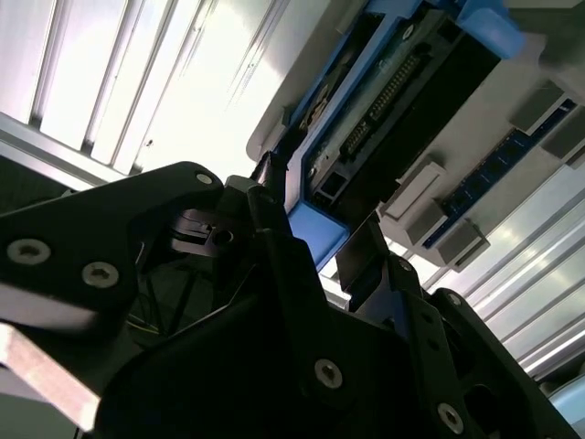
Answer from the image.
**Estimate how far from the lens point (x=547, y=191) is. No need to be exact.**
29 cm.

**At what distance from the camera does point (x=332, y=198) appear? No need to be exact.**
12 cm.

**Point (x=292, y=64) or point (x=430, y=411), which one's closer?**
Point (x=430, y=411).

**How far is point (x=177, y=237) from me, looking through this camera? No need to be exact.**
10 cm.

